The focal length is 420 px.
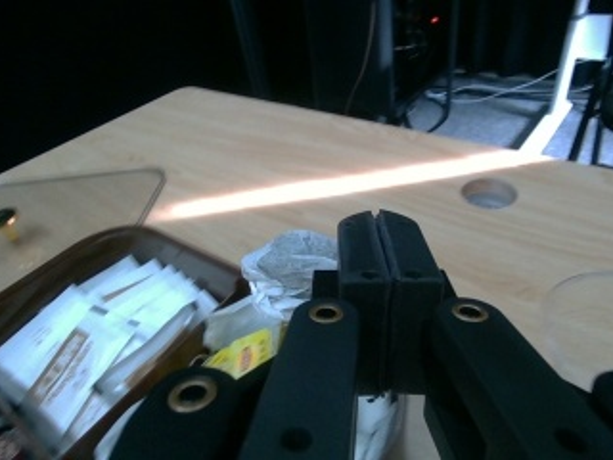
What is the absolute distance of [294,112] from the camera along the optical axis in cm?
58.2

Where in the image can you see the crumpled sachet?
[286,259]

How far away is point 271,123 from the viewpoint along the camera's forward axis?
562 mm

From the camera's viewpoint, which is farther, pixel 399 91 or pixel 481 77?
pixel 481 77

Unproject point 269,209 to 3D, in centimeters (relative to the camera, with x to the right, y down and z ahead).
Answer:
(-3.5, -2.0, 40.8)

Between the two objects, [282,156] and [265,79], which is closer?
[282,156]

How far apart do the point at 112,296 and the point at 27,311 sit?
0.168 feet

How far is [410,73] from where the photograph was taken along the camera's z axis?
1.787 metres

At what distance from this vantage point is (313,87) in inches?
66.89

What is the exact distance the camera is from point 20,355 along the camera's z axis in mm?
276

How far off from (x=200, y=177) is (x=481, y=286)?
1.057 feet

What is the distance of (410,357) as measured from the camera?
8.0 centimetres

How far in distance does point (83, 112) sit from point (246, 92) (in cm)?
63.5

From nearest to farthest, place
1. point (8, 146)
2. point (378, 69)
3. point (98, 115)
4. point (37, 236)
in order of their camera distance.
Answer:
point (37, 236)
point (8, 146)
point (98, 115)
point (378, 69)

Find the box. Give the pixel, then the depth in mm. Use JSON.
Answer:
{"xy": [71, 252], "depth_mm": 298}

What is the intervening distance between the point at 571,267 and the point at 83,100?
3.927ft

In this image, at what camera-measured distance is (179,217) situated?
0.421 metres

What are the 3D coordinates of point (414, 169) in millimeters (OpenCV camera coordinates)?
(113, -63, 425)

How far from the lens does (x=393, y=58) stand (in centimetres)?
154.9
